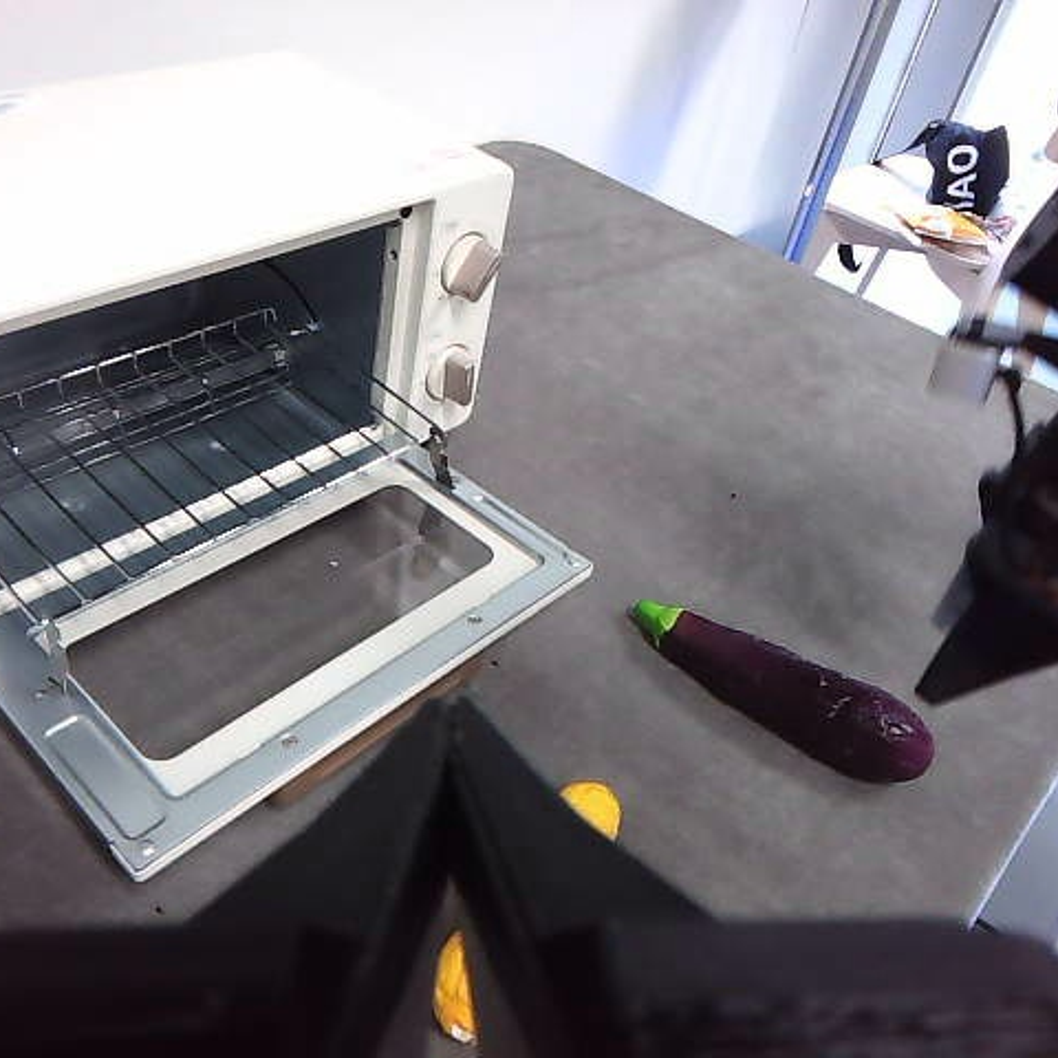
How wide does the eggplant seen at 794,691 measure?
Answer: About 4.3 centimetres.
